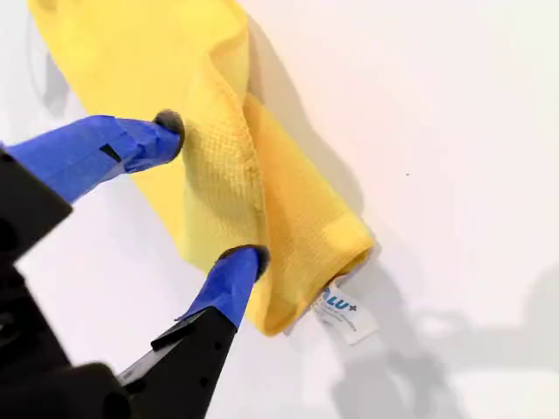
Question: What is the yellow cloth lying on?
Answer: The yellow cloth is lying on a plain white surface.

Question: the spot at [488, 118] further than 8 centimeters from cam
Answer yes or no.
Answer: Yes.

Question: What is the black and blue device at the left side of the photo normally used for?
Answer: It is a gripper used for grasping and moving objects.

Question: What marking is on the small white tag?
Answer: Printed blue lettering

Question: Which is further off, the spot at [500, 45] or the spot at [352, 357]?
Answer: The spot at [352, 357].

